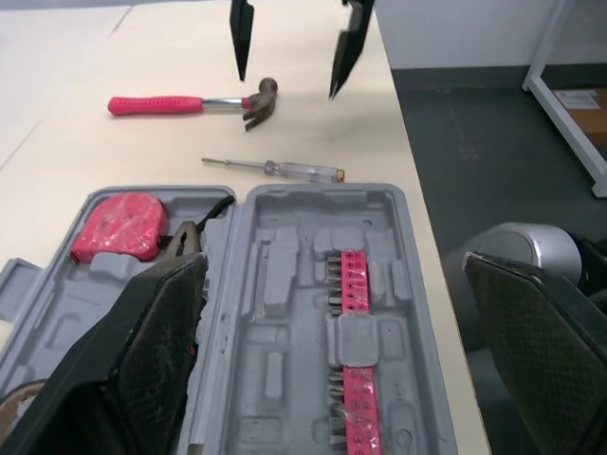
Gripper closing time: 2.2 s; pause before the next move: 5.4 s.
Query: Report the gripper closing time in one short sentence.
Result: The gripper closing time is 2.2 s.
Query: Distance from camera: which is greater, the screwdriver at <274, 168> or the hammer at <193, 101>? Tell me briefly.
Result: The hammer, it's more distant.
Query: Less than 37cm from the camera: is that where the bit strip at <355, 287> is?
Result: yep
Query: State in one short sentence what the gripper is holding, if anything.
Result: The gripper doesn't appear to be holding anything.
Query: What's the straight distance from point <247, 101> over to the hammer at <193, 101>? Give it in cm. Tell me briefly.
Result: That's roughly 5.6cm.
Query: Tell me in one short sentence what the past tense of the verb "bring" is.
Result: The past tense of "bring" is "brought".
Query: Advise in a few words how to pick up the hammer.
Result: Grip it by the handle.
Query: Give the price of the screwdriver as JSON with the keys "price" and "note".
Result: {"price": null, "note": "The price can't be told from the photo."}
